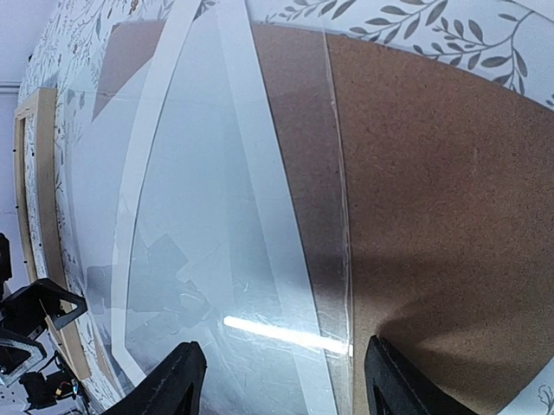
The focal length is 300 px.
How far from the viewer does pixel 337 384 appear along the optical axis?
0.348ft

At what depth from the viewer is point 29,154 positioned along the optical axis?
1.359 feet

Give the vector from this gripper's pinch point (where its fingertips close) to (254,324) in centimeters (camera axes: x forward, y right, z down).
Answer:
(3.3, -1.2, 0.1)

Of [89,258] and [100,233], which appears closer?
[100,233]

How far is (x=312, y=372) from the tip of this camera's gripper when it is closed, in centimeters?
2.9

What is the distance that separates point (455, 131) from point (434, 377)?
0.08 m

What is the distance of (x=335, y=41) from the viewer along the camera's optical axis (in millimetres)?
89

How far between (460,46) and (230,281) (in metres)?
0.13

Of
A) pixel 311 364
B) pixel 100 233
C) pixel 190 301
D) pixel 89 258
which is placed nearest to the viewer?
pixel 311 364

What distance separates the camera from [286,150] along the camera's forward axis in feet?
0.35

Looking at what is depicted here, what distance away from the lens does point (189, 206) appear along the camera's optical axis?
0.14m

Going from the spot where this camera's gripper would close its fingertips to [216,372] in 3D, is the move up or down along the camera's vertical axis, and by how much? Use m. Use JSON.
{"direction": "down", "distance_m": 0.044}

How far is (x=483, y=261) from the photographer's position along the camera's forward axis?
7.3 centimetres

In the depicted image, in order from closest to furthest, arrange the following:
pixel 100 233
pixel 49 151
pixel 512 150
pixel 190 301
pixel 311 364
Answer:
pixel 512 150 → pixel 311 364 → pixel 190 301 → pixel 100 233 → pixel 49 151

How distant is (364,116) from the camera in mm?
88

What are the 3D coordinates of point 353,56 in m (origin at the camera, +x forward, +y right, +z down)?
(0.087, 0.025, -0.049)

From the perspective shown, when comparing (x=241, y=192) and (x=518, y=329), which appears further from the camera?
(x=241, y=192)

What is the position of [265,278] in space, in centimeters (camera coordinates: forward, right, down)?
(11.9, -0.5, 3.0)

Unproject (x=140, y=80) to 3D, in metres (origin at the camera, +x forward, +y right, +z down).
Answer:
(0.156, -0.084, -0.077)

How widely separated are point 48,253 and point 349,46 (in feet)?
1.35

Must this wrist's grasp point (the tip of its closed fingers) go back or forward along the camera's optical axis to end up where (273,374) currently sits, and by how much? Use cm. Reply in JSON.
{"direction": "forward", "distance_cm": 3.2}

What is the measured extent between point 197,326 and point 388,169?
0.422 ft

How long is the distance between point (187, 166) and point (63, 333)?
0.40 meters

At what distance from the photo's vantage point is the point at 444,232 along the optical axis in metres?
0.08

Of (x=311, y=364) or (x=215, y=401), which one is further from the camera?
(x=215, y=401)

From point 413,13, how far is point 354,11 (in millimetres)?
21

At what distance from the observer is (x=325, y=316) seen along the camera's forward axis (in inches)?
4.16
